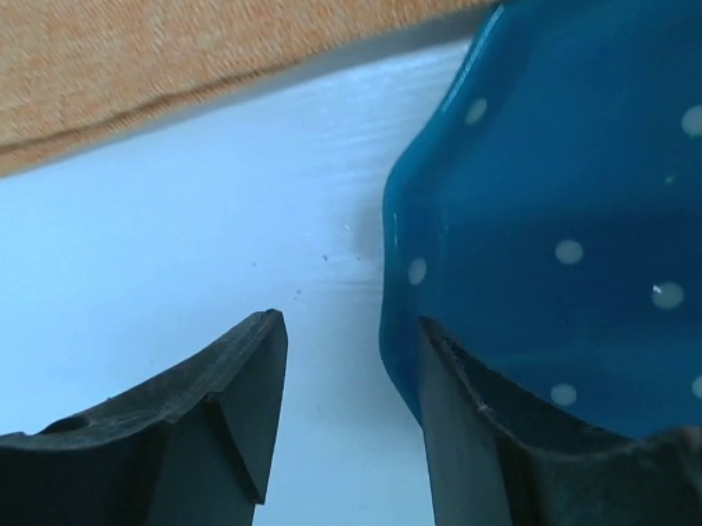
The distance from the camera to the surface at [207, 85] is 163 millimetres.
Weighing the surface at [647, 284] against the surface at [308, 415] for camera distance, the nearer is the surface at [647, 284].
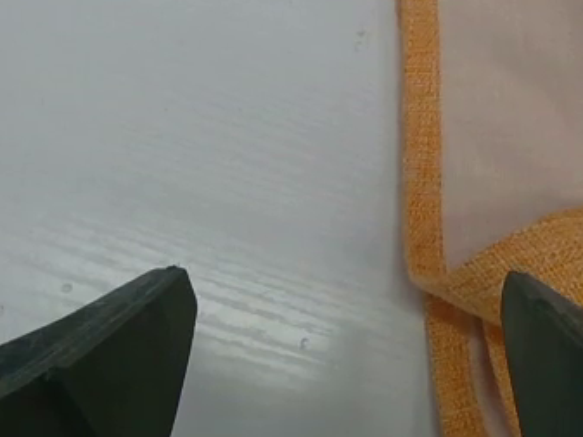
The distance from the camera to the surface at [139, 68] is 233 millimetres.
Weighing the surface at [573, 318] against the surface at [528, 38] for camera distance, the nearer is the surface at [573, 318].
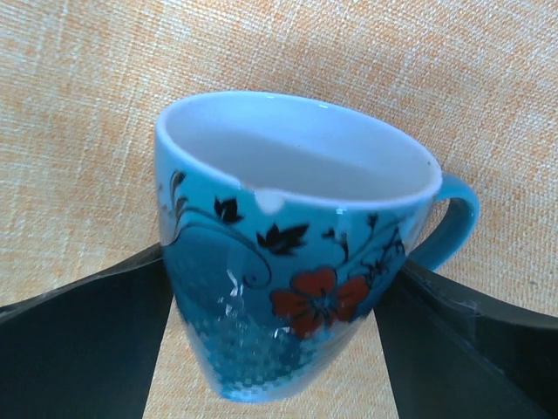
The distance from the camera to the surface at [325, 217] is 73 millimetres.
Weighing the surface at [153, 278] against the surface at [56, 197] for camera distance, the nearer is the surface at [153, 278].
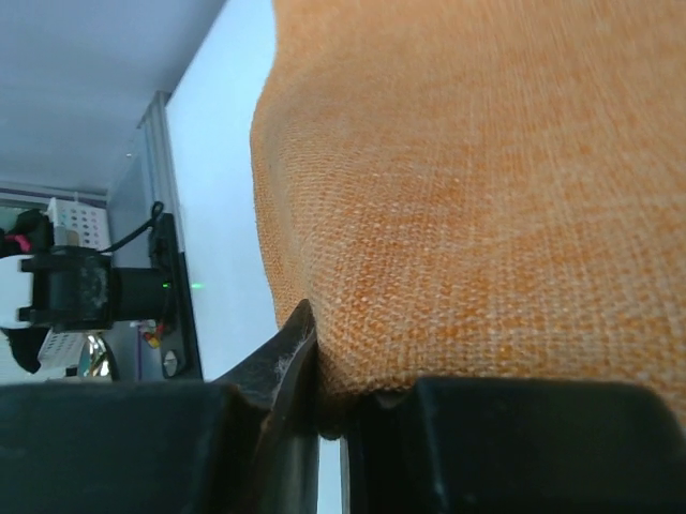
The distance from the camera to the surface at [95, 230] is 716 millimetres.
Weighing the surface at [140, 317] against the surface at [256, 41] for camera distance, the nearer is the surface at [256, 41].
